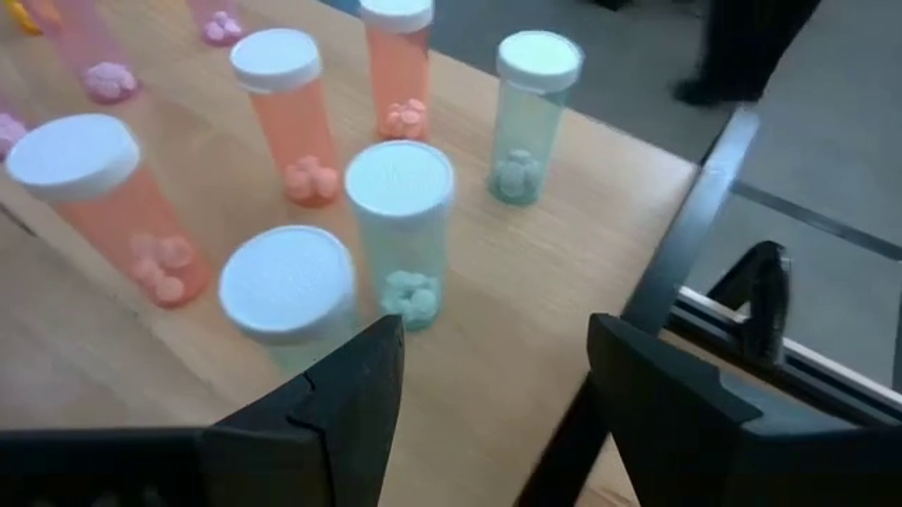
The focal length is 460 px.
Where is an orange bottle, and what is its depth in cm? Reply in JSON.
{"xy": [73, 161], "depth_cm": 11.0}
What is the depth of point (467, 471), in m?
0.130
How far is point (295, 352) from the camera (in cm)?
9.3
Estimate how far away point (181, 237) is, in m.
0.146
